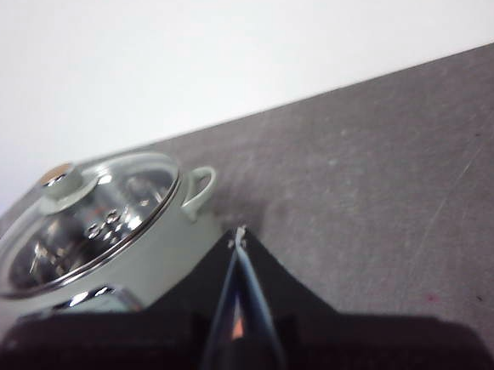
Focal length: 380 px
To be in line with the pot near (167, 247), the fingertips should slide 2.7 inches left.
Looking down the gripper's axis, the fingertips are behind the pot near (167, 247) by 8.1 inches.
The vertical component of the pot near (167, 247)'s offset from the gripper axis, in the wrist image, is 5.5 inches down.
